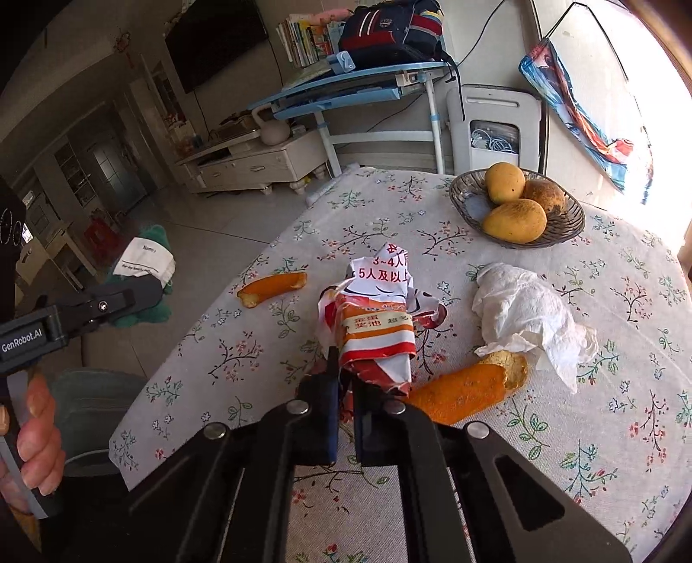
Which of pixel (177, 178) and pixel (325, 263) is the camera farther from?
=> pixel (177, 178)
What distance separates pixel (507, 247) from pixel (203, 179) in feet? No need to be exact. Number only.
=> 7
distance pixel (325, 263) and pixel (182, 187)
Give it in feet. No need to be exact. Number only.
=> 11
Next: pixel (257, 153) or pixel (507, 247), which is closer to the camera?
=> pixel (507, 247)
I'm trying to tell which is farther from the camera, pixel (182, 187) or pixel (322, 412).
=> pixel (182, 187)
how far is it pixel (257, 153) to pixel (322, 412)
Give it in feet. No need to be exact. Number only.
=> 5
